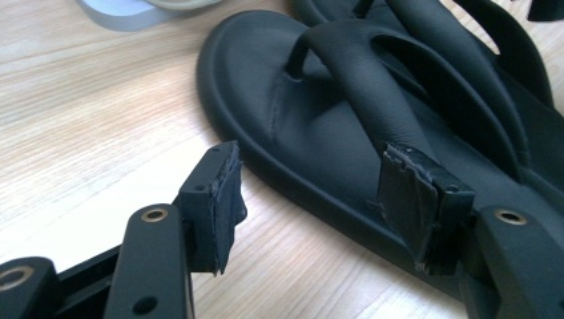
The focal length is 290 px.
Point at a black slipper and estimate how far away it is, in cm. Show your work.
Location: (311, 116)
Opposite edges: (333, 227), (430, 50)
Apparent size = √((430 - 333)² + (227 - 50)²) = 202 px
Real size ≈ 12.4 cm
Distance from the camera = focal length × real size / apparent size = 290 × 12.4 / 202 = 17.8 cm
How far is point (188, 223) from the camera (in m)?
0.071
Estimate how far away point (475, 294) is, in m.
0.064
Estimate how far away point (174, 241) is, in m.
0.061
